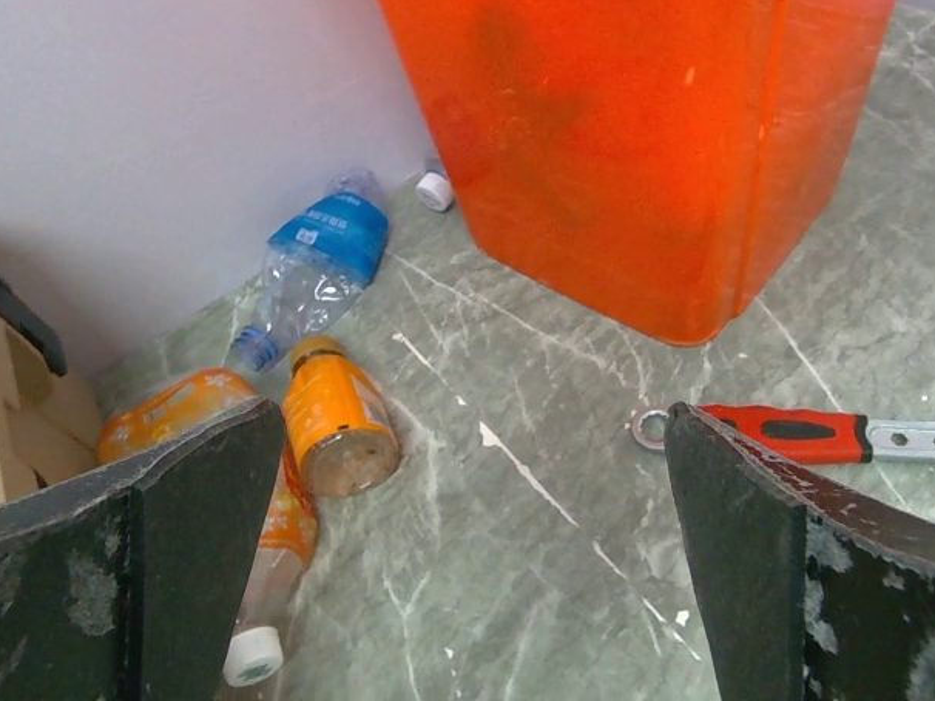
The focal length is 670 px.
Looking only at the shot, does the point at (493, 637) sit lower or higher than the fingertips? lower
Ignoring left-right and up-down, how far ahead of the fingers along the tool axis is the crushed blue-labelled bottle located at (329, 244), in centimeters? 32.2 cm
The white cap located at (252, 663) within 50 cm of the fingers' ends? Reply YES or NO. YES
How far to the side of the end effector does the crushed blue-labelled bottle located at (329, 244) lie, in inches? left: 5.4 in
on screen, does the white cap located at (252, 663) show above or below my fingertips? below
